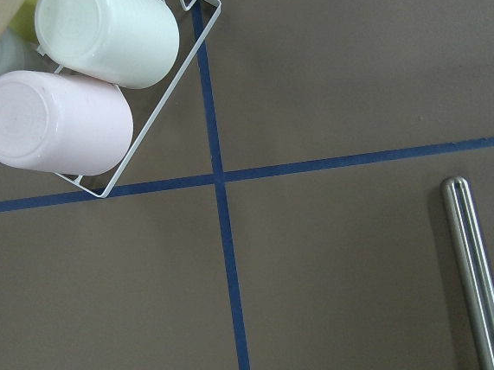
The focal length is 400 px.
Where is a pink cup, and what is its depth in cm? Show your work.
Pixel: (41, 121)
Endpoints: (50, 171), (59, 75)
Span in pixels = √((59 - 50)² + (171 - 75)²) = 96 px
Physical span ≈ 5.9 cm
Distance from the camera = focal length · physical span / span in pixels = 400 · 5.9 / 96 = 24.6 cm
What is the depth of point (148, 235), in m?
0.38
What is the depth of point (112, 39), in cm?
24.6
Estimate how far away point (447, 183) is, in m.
0.38
